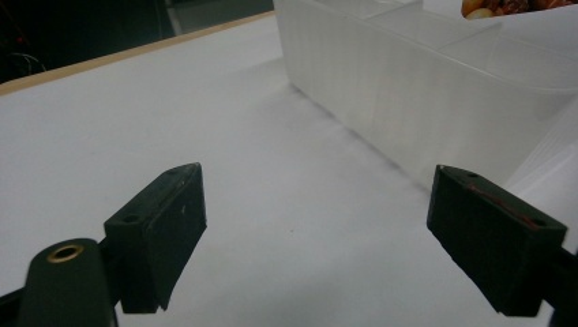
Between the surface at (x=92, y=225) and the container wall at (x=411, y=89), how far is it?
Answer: A straight line from the container wall at (x=411, y=89) to the surface at (x=92, y=225) would be 22.1 centimetres long.
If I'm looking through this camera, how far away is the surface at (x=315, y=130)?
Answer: The surface at (x=315, y=130) is at a depth of 25.4 centimetres.
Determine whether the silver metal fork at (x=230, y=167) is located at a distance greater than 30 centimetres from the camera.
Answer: There isn't a silver metal fork in this view.
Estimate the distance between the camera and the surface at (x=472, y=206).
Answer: The estimated depth of the surface at (x=472, y=206) from the camera is 7.7 centimetres.
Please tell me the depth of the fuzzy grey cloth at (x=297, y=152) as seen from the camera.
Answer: I can't spot any fuzzy grey cloth.
